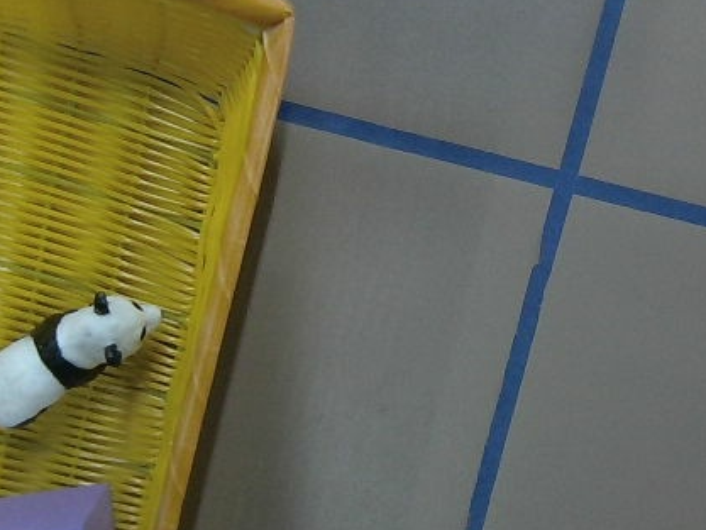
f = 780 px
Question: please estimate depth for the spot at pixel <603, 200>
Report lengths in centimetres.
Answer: Estimated at 39.6 cm.

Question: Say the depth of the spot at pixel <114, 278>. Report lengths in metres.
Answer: Roughly 0.399 m from the viewpoint.

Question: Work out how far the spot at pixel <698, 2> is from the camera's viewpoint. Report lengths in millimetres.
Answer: The depth is 387 mm.

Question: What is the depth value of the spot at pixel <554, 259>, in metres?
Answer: Depth: 0.399 m.

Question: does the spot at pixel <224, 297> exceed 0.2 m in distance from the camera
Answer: yes

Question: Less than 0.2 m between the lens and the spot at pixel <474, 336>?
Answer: no

